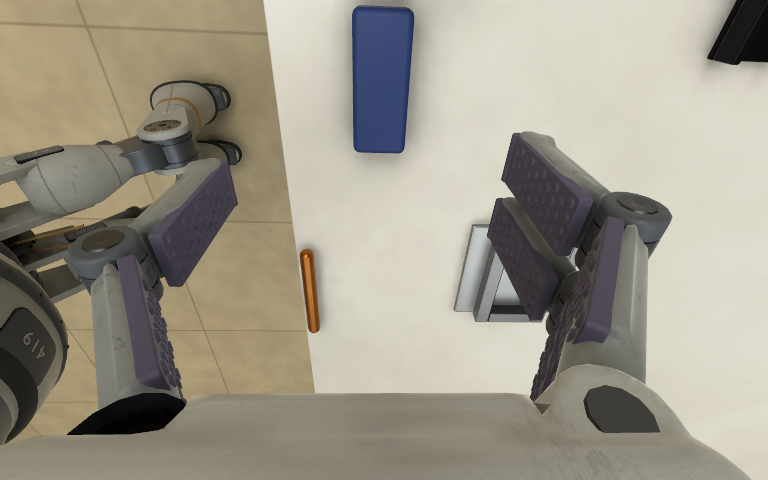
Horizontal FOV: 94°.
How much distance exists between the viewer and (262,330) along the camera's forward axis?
5.396 feet

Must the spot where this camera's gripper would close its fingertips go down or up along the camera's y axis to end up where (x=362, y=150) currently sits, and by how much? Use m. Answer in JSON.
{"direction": "up", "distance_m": 0.070}

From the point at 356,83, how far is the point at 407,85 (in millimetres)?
44

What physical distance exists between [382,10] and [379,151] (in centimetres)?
11.5

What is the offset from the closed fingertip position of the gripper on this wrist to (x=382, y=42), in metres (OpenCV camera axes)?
(0.005, -0.144, 0.161)

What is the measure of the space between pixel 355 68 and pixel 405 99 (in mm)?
50

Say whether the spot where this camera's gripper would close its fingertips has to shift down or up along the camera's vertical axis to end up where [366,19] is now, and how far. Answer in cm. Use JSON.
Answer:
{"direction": "up", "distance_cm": 15.7}

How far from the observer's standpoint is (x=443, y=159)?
0.383 m

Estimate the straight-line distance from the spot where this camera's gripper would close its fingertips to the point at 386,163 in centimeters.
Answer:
26.4

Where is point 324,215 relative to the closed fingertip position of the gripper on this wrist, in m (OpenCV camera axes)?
(-0.064, -0.013, 0.292)

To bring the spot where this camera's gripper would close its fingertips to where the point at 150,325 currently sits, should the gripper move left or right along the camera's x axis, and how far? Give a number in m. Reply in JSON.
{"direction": "left", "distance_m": 0.038}

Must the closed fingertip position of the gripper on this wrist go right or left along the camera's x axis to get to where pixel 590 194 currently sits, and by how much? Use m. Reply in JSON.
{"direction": "right", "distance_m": 0.059}

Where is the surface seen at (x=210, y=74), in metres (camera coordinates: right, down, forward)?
(-0.488, -0.466, 1.005)

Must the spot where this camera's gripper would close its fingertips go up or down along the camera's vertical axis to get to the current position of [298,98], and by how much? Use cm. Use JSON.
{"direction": "up", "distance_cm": 12.0}

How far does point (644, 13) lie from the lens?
1.013 ft

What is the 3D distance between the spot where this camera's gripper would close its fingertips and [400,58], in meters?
0.217

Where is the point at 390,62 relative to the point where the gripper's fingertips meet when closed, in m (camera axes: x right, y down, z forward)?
(0.011, -0.132, 0.170)

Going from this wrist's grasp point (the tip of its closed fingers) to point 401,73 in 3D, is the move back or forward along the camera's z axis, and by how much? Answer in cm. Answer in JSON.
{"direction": "forward", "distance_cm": 17.5}

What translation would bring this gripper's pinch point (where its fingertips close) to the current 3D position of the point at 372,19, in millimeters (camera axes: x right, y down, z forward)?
(-3, -157, 151)

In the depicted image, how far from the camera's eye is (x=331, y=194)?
0.405 meters
